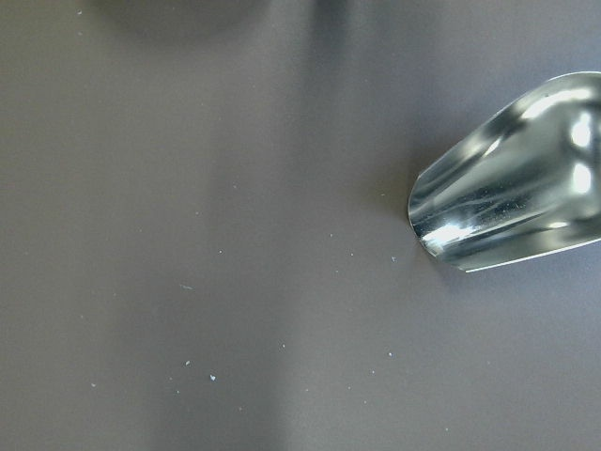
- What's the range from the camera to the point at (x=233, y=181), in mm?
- The camera is 296 mm from the point at (x=233, y=181).
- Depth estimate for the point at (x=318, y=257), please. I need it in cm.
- 29.4 cm.
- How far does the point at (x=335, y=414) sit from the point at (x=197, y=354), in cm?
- Close to 10.1 cm.
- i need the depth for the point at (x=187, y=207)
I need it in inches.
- That's 11.6 in.
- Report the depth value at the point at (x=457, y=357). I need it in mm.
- It's 290 mm away.
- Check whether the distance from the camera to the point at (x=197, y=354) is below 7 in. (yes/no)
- No
